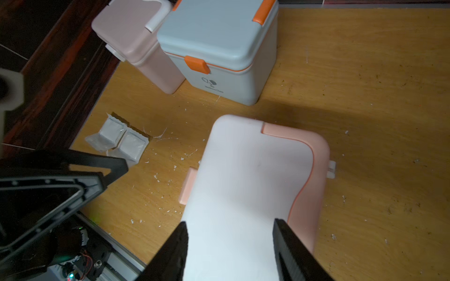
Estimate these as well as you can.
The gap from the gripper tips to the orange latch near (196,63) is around 28.0 cm.
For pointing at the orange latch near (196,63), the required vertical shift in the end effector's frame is up.
